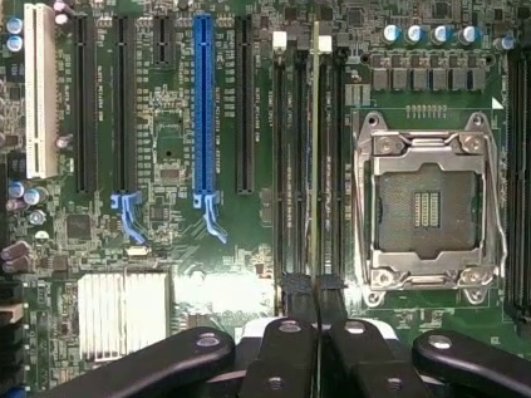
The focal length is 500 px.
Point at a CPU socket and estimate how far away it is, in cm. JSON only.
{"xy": [427, 222], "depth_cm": 26.0}
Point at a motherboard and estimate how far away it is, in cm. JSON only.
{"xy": [230, 119], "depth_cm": 25.8}
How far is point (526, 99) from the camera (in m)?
0.26
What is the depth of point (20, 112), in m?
0.25
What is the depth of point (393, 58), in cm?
25.9
